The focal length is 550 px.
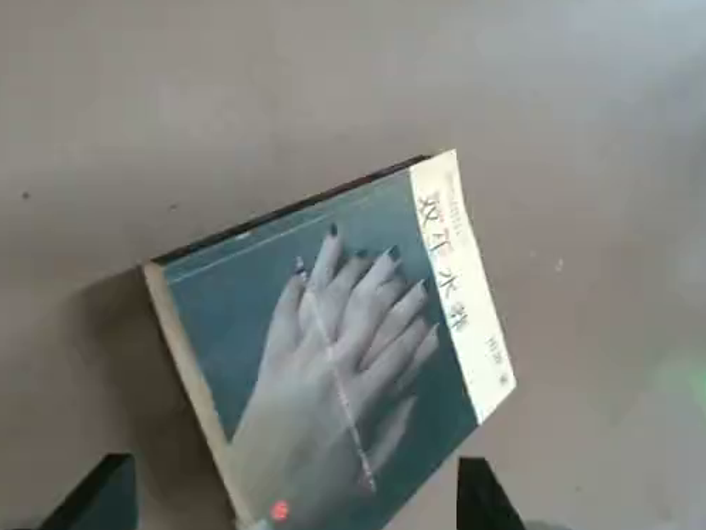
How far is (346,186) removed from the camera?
302 millimetres

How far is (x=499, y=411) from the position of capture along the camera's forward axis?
1.298 ft

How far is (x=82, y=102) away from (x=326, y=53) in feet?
0.436

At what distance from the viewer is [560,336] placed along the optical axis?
0.454 meters

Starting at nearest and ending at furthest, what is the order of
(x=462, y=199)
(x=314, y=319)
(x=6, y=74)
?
(x=6, y=74) → (x=314, y=319) → (x=462, y=199)

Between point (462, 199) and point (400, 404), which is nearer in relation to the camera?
point (400, 404)

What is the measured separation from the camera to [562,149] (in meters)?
0.461

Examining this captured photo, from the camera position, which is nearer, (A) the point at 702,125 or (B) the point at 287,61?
(B) the point at 287,61

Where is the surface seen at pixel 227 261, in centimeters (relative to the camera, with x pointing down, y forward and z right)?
(-0.1, 21.7, -5.0)

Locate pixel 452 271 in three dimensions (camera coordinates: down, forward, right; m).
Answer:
(0.004, 0.334, 0.060)

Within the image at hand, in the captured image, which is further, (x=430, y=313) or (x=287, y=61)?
(x=430, y=313)

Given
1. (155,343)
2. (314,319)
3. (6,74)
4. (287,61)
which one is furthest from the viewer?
(287,61)

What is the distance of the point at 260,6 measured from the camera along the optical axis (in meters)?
0.267

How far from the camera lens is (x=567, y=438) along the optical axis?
46.1cm

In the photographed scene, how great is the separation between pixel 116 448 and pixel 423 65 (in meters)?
0.275

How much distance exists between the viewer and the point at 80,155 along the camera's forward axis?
0.685 ft

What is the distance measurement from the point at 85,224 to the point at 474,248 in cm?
23.0

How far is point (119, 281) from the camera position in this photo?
0.716 ft

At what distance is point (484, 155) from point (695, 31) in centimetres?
48.1

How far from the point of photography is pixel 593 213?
0.498 metres

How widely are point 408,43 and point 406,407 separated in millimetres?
215

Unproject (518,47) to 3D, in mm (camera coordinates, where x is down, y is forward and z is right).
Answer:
(-162, 420, 123)

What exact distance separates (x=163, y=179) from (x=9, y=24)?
76 mm
